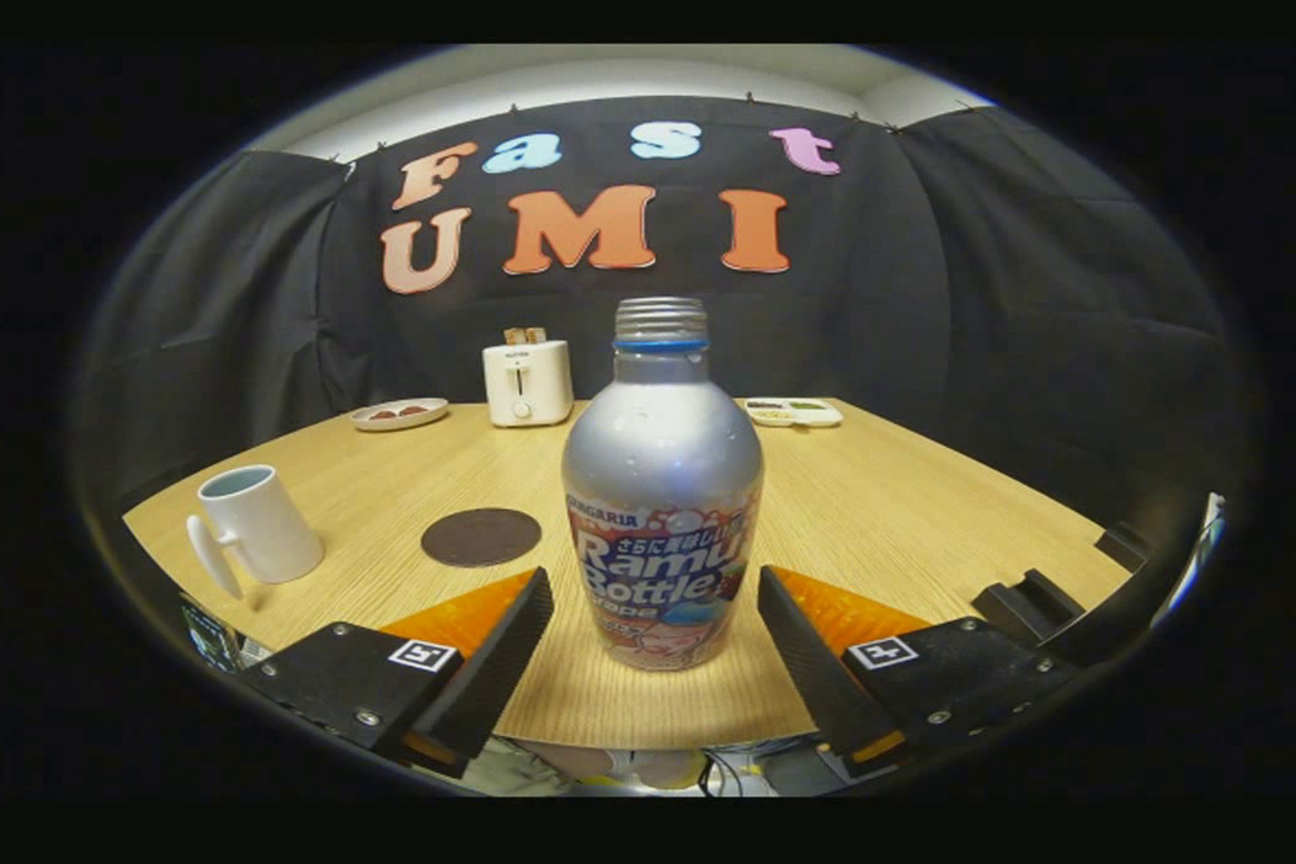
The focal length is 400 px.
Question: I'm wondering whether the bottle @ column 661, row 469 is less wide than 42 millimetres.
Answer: no

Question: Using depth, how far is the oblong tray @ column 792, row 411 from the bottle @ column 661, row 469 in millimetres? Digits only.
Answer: 540

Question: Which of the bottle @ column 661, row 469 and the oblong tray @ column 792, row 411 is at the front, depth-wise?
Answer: bottle

